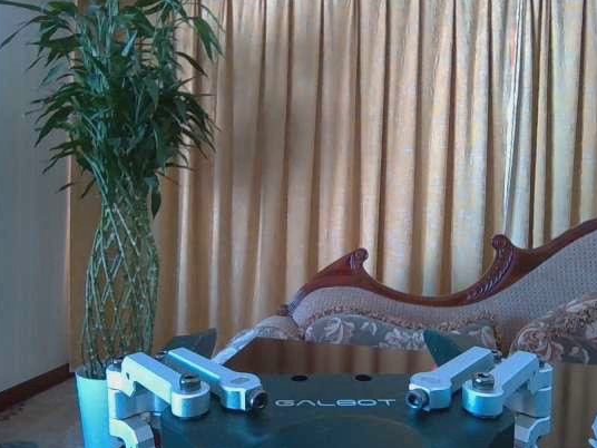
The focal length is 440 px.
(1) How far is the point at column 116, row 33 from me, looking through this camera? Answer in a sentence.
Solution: The estimated depth of the point at column 116, row 33 from the camera is 6.1 feet.
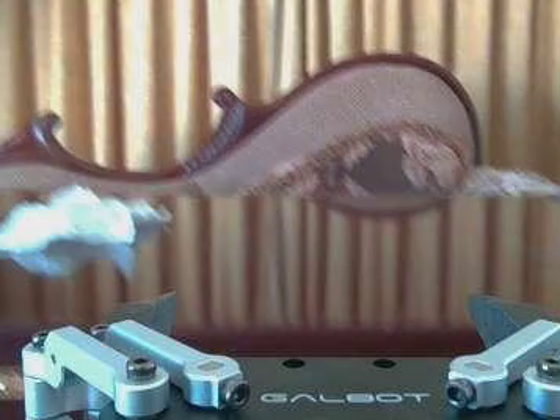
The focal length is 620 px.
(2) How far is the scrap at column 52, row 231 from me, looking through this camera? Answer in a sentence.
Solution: The estimated depth of the scrap at column 52, row 231 from the camera is 1.7 feet.
